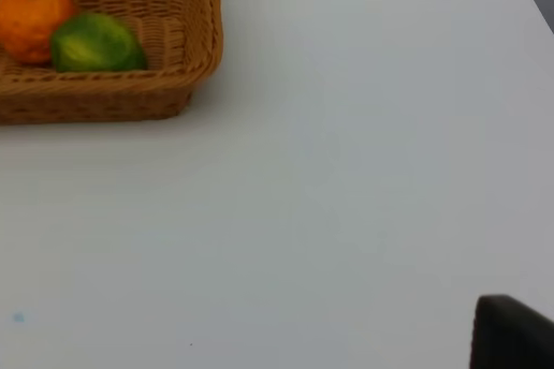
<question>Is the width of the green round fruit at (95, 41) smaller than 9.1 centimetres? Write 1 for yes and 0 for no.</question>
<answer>1</answer>
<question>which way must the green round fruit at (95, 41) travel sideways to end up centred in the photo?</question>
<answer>right</answer>
